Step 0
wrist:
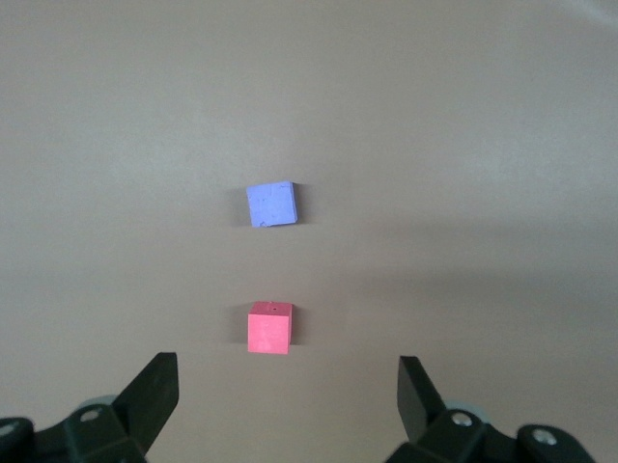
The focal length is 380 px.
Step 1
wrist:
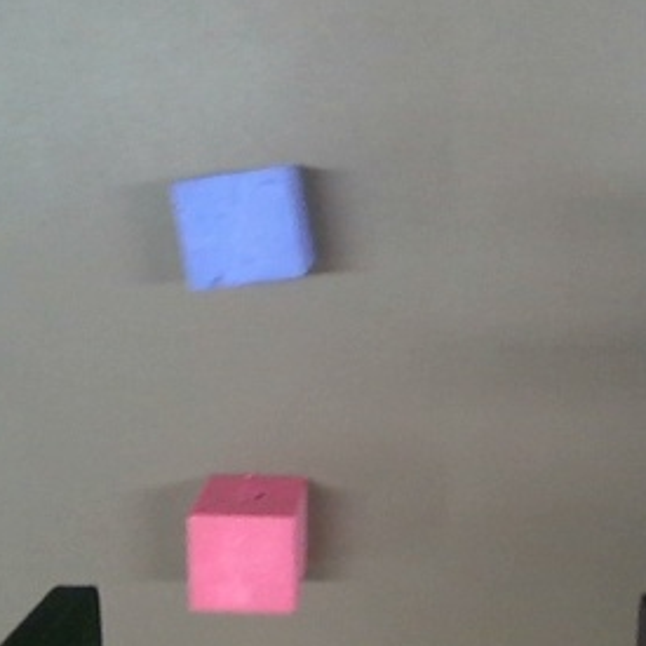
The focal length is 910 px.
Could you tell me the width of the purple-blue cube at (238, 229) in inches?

2.7 inches

